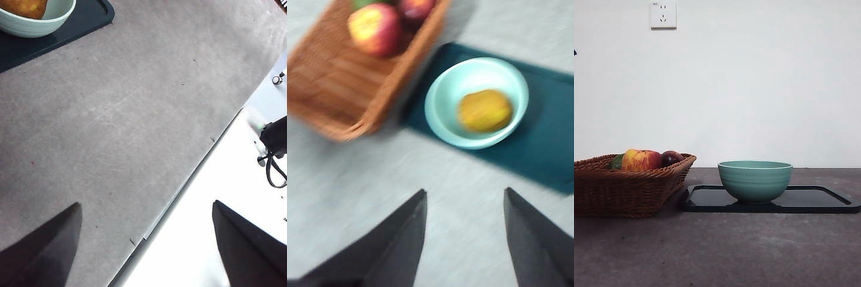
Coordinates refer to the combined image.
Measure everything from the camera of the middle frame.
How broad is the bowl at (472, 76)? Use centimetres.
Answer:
I'd put it at 12.8 cm.
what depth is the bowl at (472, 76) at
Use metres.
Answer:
I'd say 0.409 m.
